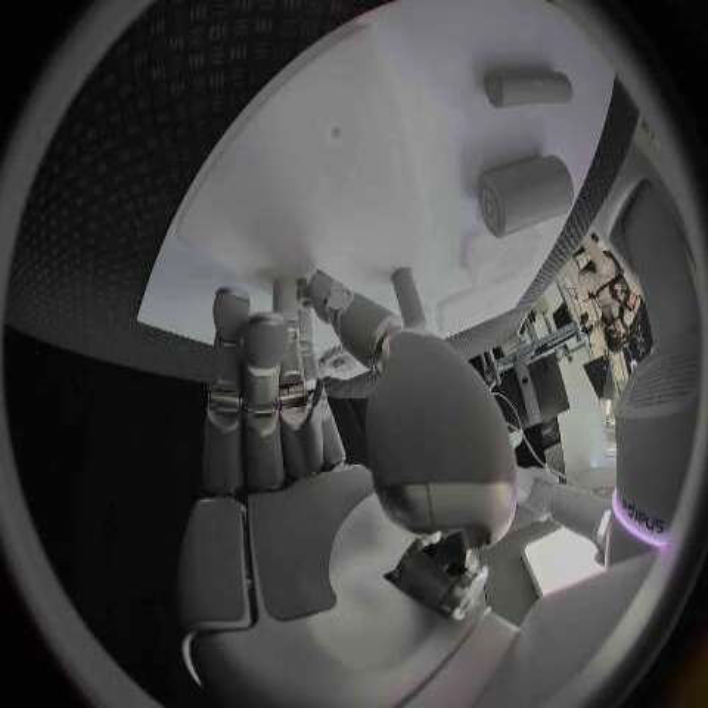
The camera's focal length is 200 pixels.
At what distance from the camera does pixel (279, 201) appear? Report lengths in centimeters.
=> About 8.1 cm from the camera.
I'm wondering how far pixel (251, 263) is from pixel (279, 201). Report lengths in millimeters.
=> They're about 39 mm apart.
